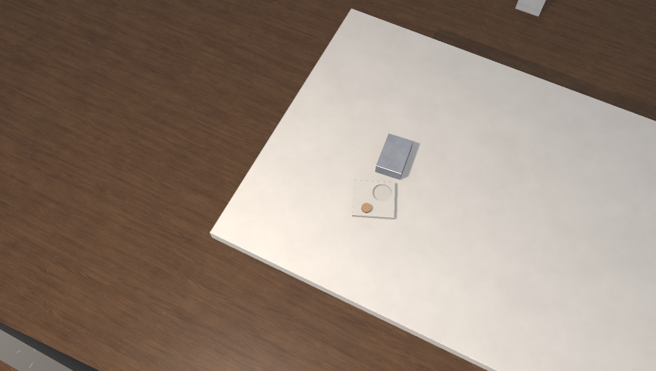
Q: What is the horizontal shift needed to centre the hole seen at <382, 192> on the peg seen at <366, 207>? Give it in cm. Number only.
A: 5
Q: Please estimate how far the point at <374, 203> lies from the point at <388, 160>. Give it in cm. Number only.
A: 9
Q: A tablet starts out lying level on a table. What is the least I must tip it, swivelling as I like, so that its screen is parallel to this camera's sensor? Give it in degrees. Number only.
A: 27
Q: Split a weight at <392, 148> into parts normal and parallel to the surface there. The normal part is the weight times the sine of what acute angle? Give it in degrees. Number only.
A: 90
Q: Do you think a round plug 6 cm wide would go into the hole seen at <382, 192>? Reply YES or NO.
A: NO
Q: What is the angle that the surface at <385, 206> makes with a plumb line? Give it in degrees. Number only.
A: 90
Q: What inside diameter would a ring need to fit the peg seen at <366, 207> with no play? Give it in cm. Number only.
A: 2
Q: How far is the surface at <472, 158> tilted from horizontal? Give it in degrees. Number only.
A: 0
